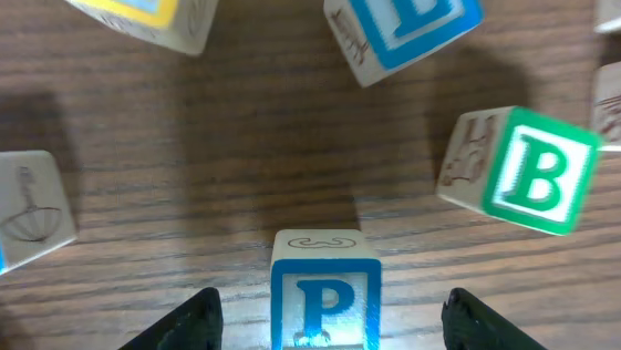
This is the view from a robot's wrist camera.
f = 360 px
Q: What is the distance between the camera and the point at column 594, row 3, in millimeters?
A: 122 mm
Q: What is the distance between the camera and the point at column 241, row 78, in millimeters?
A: 119 mm
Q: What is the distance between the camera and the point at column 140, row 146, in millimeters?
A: 119 mm
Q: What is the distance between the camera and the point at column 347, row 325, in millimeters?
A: 96 mm
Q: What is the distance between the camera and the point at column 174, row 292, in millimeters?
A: 124 mm
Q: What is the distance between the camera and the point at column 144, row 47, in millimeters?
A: 116 mm
